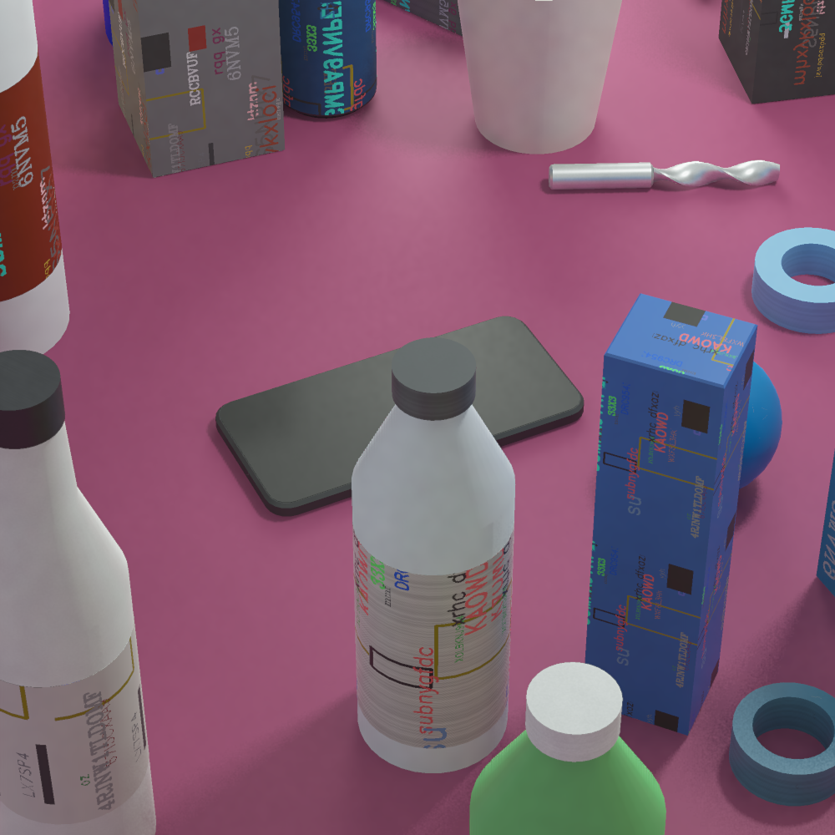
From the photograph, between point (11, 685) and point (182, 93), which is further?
point (182, 93)

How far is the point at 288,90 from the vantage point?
1.331m

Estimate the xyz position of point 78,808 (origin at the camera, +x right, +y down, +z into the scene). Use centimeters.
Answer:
(-12.4, 14.3, 93.9)

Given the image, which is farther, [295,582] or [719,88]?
[719,88]

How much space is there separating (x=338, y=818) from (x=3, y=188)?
0.325m

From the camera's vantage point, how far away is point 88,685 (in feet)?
2.952

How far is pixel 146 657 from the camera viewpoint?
41.69 inches

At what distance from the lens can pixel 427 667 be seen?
97.2 cm

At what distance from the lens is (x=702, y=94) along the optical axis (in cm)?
135.4

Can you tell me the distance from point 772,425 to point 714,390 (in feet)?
0.650

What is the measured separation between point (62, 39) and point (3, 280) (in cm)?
27.4

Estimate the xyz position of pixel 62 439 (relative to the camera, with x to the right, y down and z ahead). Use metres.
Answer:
(-0.117, 0.007, 0.850)

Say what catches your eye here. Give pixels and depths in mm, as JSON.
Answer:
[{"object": "phone", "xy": [349, 403], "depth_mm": 1162}]

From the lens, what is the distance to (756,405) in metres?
1.089

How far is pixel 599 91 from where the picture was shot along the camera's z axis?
130.8 centimetres

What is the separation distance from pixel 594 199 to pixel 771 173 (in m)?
0.090

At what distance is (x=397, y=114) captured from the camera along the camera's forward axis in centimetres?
134.1
